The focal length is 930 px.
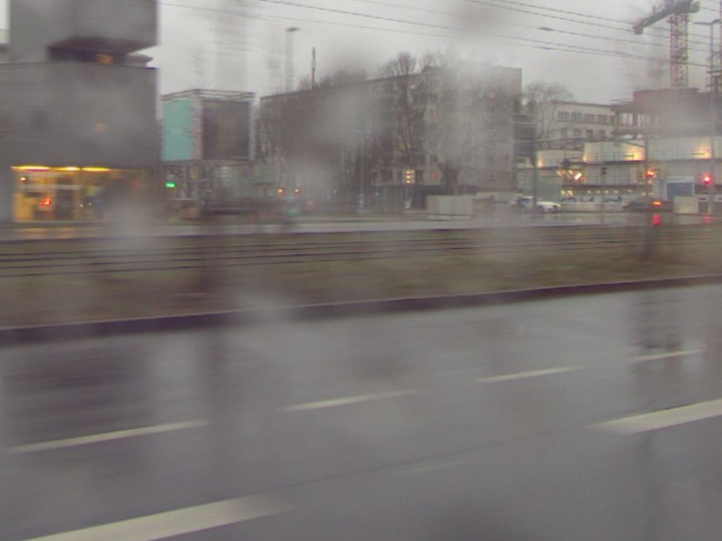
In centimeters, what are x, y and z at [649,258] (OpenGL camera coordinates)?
(485, 25, -1772)

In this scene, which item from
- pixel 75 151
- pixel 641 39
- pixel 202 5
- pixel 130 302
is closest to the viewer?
pixel 130 302

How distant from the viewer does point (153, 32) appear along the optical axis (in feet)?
146

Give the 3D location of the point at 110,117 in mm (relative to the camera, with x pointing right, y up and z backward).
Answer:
(-12026, 7094, -43529)

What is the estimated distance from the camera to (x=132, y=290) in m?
10.5

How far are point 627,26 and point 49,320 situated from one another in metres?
13.5

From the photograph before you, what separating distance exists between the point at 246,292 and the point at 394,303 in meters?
1.87

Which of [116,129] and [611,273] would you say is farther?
[116,129]

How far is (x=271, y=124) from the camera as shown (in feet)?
86.6

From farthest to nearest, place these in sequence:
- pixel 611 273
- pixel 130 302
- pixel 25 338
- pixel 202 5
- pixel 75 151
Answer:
pixel 75 151 → pixel 611 273 → pixel 202 5 → pixel 130 302 → pixel 25 338

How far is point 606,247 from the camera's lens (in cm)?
2087

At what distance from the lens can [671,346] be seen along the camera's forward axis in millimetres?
9460

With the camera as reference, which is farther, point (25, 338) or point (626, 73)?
point (626, 73)

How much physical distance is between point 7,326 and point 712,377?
577cm

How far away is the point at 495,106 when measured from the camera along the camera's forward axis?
109 feet

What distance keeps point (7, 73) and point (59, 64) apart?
2765 millimetres

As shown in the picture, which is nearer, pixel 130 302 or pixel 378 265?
pixel 130 302

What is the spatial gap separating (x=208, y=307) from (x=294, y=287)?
2199mm

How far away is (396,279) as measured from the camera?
13014 mm

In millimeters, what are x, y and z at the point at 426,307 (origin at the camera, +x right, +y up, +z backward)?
(728, -429, -11843)

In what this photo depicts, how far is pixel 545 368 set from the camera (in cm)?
812

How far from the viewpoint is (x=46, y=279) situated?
1196cm

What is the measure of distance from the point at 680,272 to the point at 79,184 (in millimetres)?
32478
